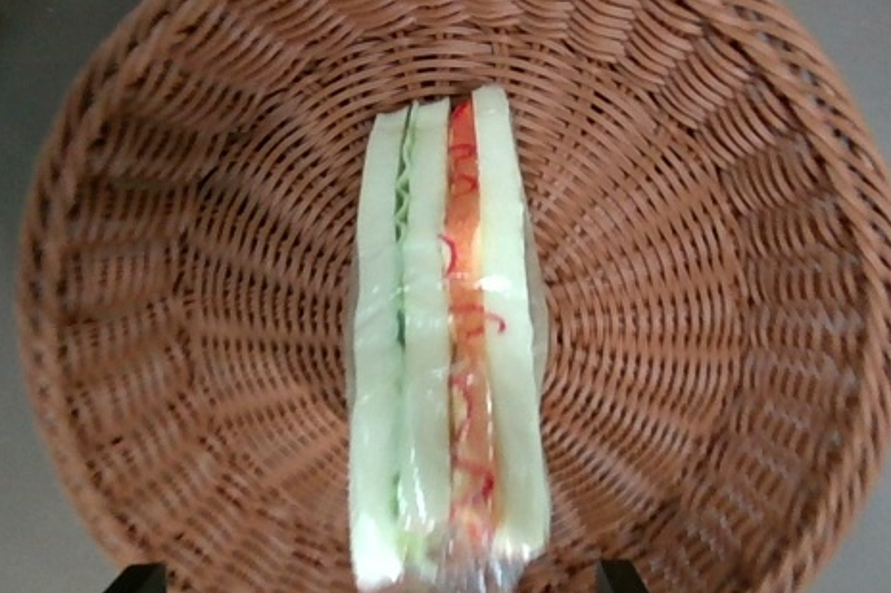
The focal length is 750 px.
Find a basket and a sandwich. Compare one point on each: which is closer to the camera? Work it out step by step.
Basket: pixel (730, 296), depth ≈ 27.8 cm
Sandwich: pixel (450, 352), depth ≈ 19.4 cm
Depths: 19.4 < 27.8
Closer: sandwich
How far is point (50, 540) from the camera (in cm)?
33.0
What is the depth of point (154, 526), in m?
0.274
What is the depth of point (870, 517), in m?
0.316
